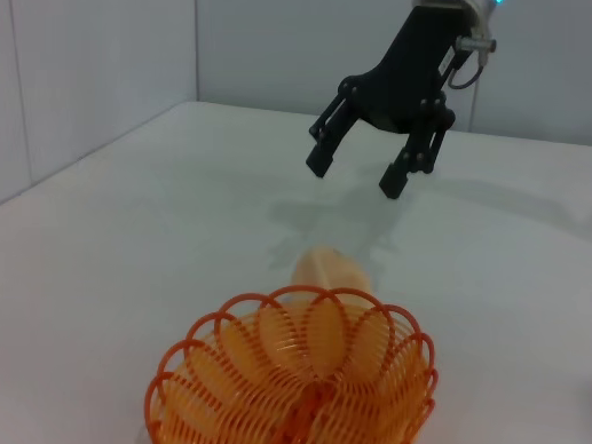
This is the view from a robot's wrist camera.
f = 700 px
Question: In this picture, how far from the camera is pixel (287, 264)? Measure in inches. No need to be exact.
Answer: ~22 inches

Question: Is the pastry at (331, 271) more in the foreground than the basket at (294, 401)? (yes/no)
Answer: no

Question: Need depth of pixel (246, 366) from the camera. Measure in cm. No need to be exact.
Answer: ~40 centimetres

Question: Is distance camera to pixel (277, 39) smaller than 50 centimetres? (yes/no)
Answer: no

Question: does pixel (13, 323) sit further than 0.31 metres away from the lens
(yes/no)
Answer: yes

